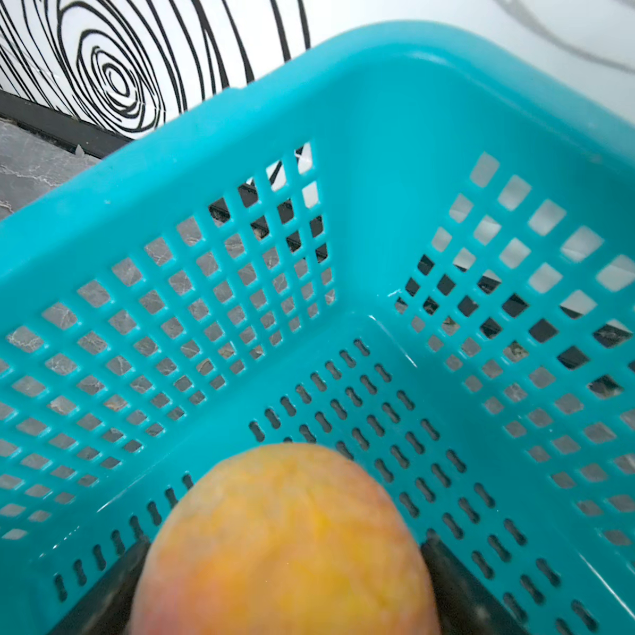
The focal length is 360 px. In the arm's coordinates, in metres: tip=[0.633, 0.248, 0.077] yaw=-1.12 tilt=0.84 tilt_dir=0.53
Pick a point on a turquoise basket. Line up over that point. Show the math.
Turquoise basket: at (475, 295)
Where the gripper would land: (300, 500)
Gap right in the picture ~ 0.066 m
Gap up in the picture ~ 0.065 m
Picture right, in the arm's axes = (cos(yaw), sin(yaw)) = (cos(-1.12), sin(-1.12)) = (0.436, -0.900)
Picture up, in the arm's axes = (-sin(yaw), cos(yaw)) = (0.900, 0.436)
Move = gap right * picture right + gap up * picture up = 0.066 * (0.436, -0.900) + 0.065 * (0.900, 0.436) = (0.087, -0.031) m
Goal = tip + move = (0.633, 0.248) + (0.087, -0.031) = (0.720, 0.217) m
Distance to move = sqrt(0.087**2 + (-0.031)**2) = 0.092 m
Lined up to begin with (within 0.02 m)? 0.092 >= 0.02, so no
